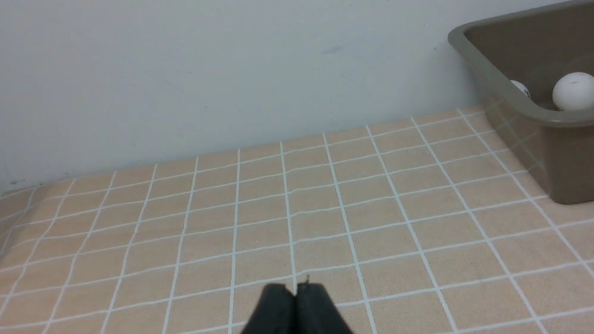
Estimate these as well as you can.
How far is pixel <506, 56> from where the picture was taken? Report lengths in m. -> 0.54 metres
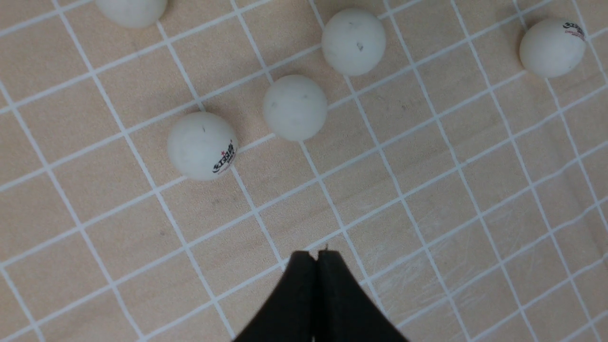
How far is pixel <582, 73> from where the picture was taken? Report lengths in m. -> 0.33 metres
